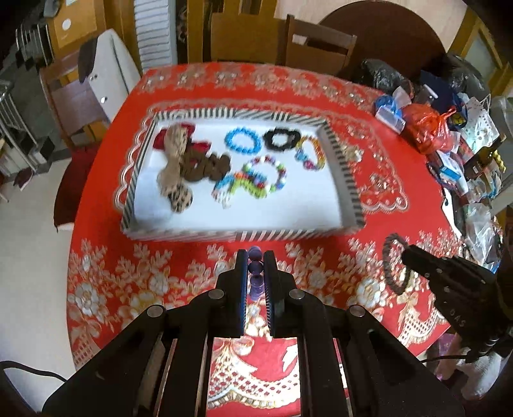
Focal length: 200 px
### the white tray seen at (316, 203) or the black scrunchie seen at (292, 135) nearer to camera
The white tray, I think.

